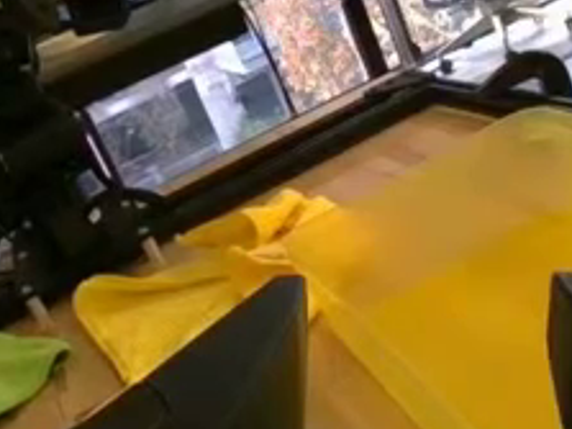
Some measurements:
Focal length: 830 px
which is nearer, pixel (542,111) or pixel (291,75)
pixel (542,111)
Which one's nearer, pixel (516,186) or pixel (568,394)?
pixel (568,394)
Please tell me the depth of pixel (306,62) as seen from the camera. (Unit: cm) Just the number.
320.2
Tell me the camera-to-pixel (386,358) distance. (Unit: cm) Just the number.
38.0
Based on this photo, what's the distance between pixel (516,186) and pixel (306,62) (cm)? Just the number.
275.6
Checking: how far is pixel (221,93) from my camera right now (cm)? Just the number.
323.7
